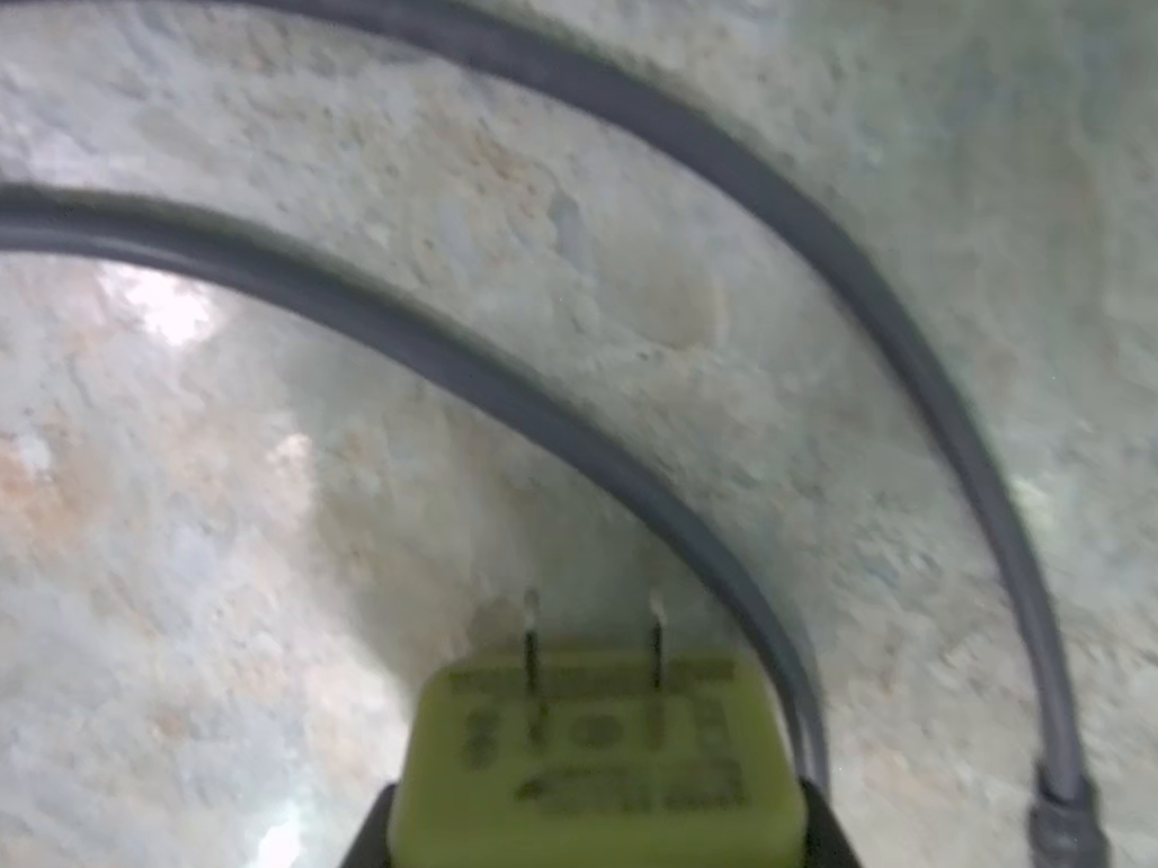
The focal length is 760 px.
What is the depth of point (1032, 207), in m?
0.090
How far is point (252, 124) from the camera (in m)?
0.077
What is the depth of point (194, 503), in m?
0.090
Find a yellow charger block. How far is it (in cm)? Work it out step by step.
Position in the image: (603, 812)
Edge pixels: (390, 847), (802, 847)
Apparent span = 802 - 390 = 412 px
Actual span ~ 4.0 cm
Distance from the camera = focal length * actual span / apparent span = 760 * 4.0 / 412 = 7.4 cm
